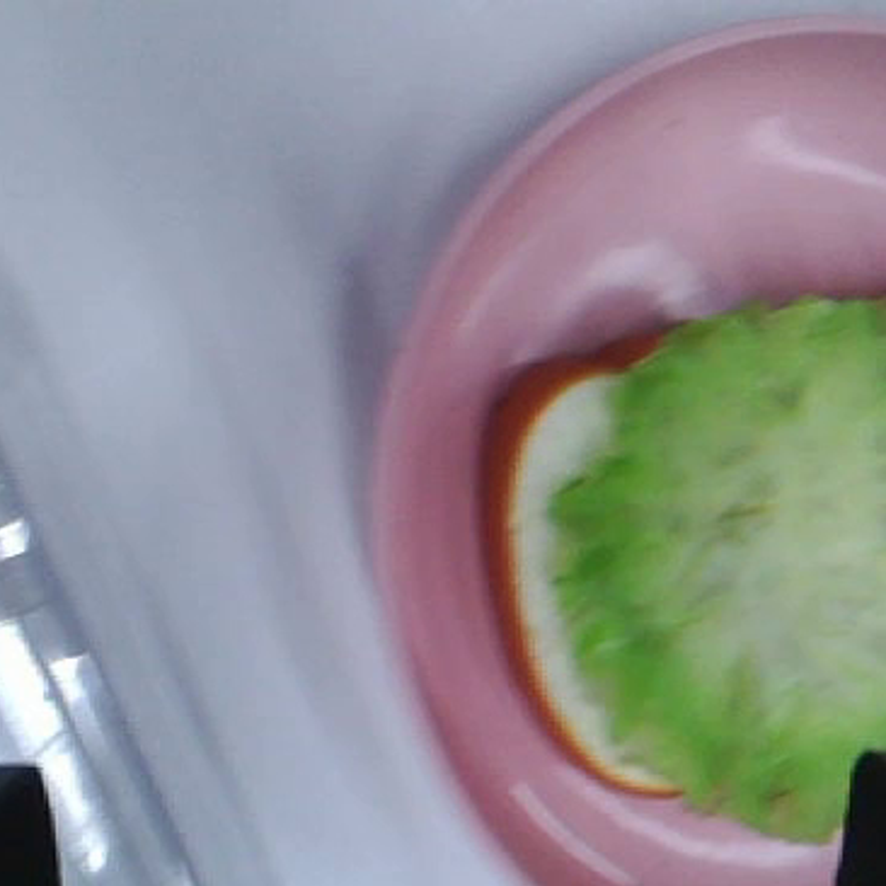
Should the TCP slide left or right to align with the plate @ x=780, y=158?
right

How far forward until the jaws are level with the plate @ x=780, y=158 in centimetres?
16.7 centimeters

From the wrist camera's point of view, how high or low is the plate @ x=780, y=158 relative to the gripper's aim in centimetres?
5.5 centimeters up

